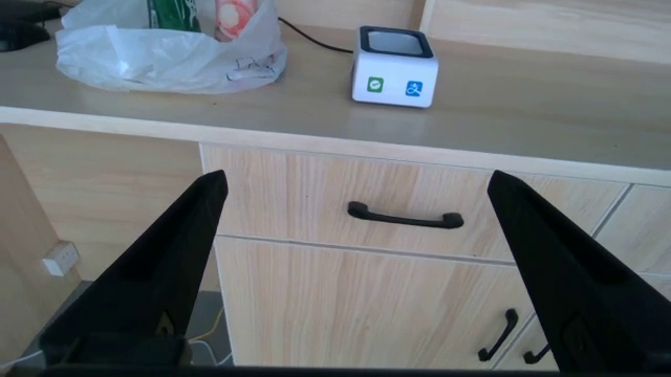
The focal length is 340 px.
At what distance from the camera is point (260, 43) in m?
0.417

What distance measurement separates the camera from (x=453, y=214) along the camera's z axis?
383 mm

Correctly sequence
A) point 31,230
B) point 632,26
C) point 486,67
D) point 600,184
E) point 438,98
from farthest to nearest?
point 31,230 > point 632,26 > point 486,67 > point 438,98 > point 600,184

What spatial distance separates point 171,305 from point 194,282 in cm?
1.5

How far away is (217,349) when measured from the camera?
1.090 metres

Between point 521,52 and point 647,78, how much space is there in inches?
8.89

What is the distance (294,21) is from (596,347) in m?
0.764

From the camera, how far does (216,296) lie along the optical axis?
3.936 ft

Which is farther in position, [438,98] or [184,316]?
[438,98]

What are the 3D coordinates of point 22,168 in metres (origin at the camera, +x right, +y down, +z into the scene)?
(-0.880, -0.084, 0.948)

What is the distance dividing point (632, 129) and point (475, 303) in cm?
30.0

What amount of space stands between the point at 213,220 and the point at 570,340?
10.9 cm

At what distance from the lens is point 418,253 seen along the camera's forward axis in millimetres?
426

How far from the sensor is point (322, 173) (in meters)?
0.356

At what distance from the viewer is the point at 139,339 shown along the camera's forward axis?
0.065m

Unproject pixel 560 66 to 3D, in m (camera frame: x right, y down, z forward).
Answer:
(0.425, -0.249, 0.641)

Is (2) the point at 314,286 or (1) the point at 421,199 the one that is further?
(2) the point at 314,286

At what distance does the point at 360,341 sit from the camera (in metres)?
0.548

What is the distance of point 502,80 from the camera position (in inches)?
21.03

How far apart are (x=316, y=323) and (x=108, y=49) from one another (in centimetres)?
43.0

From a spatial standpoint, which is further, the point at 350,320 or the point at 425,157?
the point at 350,320

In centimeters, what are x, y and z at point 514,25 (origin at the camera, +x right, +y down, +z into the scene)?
(37.2, -36.0, 70.7)

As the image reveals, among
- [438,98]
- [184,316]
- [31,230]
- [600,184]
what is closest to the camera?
[184,316]
